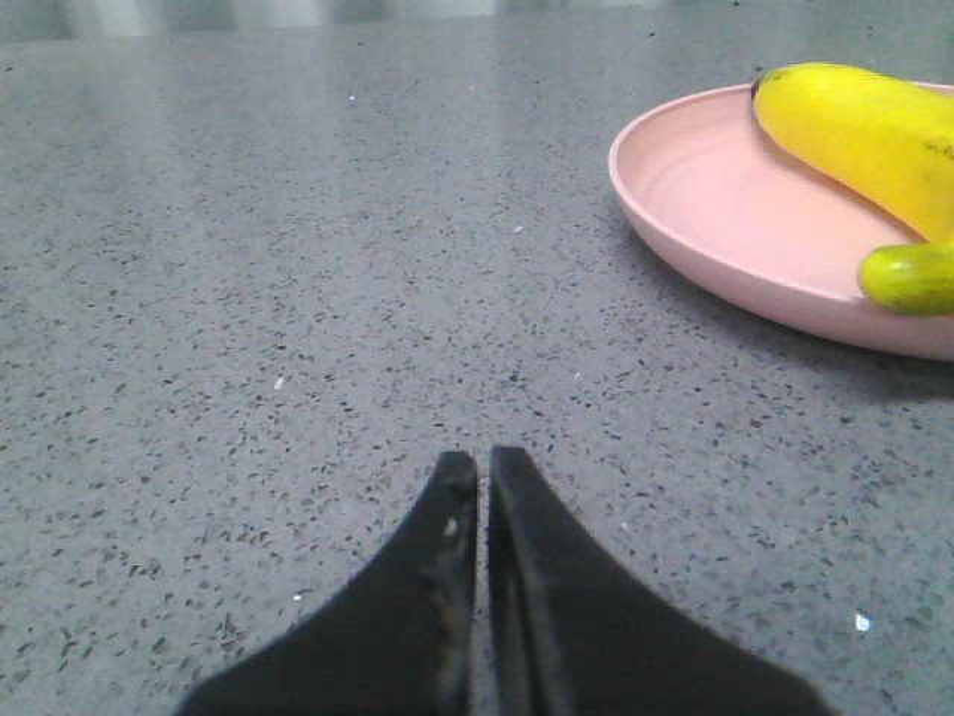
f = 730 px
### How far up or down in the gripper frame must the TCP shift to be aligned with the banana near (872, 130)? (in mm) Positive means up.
45

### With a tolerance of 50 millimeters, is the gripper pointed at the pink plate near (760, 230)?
no

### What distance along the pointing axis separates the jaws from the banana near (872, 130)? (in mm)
174

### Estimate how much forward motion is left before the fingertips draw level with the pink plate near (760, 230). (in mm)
175

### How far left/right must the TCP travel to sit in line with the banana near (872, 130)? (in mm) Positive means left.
-144

